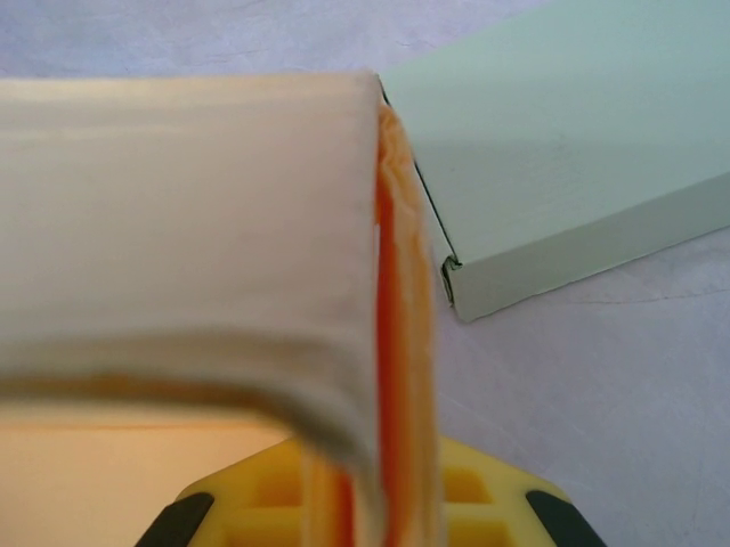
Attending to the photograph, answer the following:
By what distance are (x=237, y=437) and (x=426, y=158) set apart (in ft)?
0.44

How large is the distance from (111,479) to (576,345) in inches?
7.82

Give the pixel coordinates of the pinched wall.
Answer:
(404, 285)

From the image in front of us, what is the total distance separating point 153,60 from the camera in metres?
0.32

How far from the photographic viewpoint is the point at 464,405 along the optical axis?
167 mm

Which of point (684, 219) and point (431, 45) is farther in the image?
point (431, 45)

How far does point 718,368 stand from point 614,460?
4.8 centimetres

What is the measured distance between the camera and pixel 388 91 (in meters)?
0.19

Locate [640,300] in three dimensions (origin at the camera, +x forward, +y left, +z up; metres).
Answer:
(0.165, -0.105, -0.009)

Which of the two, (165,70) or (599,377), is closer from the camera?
(599,377)

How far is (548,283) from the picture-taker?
0.17 meters

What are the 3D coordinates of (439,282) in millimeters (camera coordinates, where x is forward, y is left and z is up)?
(189, -34, -3)

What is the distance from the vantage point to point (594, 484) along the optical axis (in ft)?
0.48

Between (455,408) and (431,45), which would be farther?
(431,45)

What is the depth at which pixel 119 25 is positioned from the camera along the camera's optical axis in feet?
1.16

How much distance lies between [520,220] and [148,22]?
1.119 ft

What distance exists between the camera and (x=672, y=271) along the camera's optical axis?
0.547ft

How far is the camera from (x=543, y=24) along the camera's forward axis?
0.18 meters
